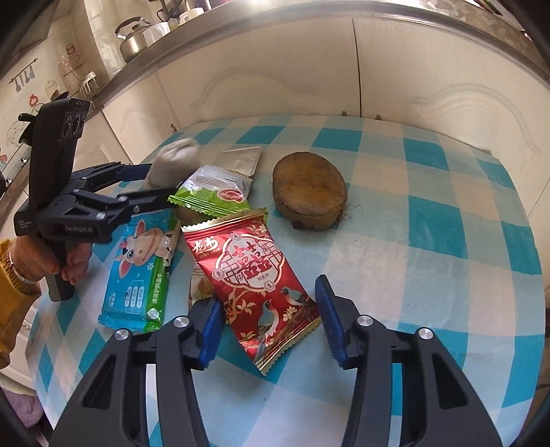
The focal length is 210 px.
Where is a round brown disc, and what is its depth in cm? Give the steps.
Pixel: (310, 193)
Edges: (272, 190), (346, 190)
Size in pixels = 346 - 272 = 74 px
Real size ≈ 5.8 cm
Distance from the camera = focal length * real size / size in pixels = 210 * 5.8 / 74 = 16.5 cm
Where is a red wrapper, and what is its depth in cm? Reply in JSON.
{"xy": [270, 311], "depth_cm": 10.1}
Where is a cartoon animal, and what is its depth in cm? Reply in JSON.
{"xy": [138, 249], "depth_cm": 16.3}
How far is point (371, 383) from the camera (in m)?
0.044
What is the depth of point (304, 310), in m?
0.106
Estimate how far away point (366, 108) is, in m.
0.253
